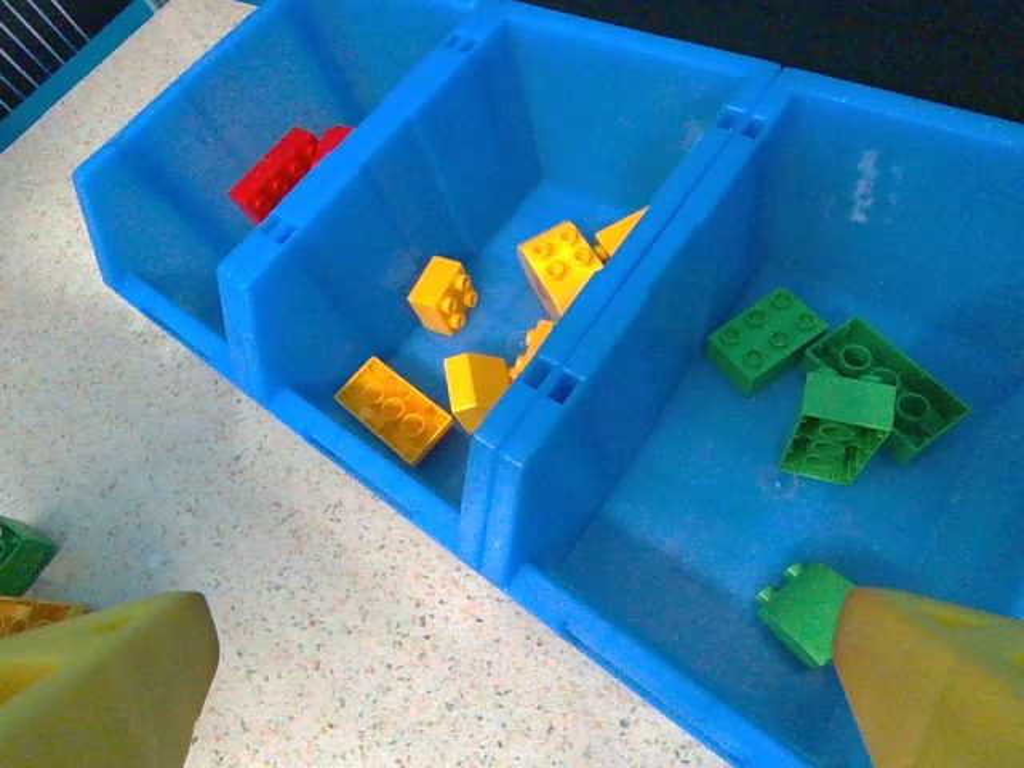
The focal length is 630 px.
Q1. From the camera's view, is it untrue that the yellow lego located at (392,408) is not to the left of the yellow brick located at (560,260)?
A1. Yes

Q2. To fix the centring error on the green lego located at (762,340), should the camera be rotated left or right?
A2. Right

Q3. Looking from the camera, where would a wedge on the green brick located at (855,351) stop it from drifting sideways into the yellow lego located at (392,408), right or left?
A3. Left

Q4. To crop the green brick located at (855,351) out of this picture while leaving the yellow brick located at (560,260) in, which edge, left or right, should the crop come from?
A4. Right

